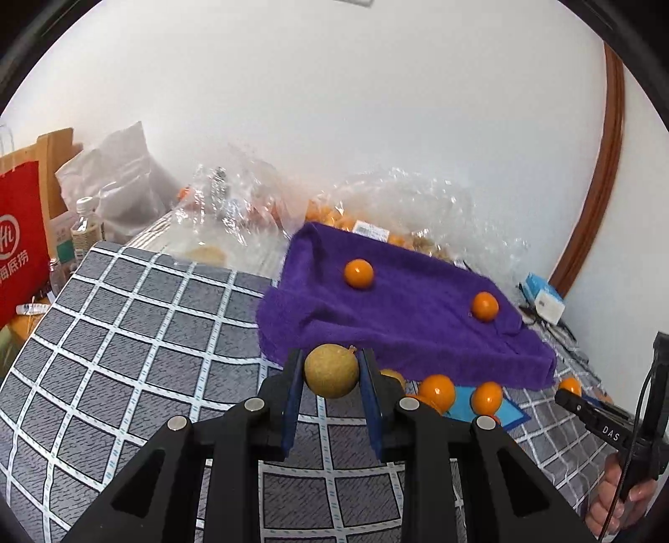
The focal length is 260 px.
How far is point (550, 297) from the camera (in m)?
0.423
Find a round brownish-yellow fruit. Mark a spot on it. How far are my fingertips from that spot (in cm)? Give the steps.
Where the fingertips would meet: at (329, 356), depth: about 13.1 cm
Round brownish-yellow fruit: at (331, 371), depth: about 10.2 cm
Ahead = object depth - fingertip depth = 10.2 - 13.1 = -2.9 cm
Right of the fingertips: about 0.1 cm
Down from the fingertips: about -0.1 cm
Distance = sqrt(ahead^2 + right^2 + down^2) = sqrt((-2.9)^2 + 0.1^2 + (-0.1)^2) = 2.9 cm
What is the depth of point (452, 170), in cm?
44.4
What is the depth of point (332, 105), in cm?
38.4
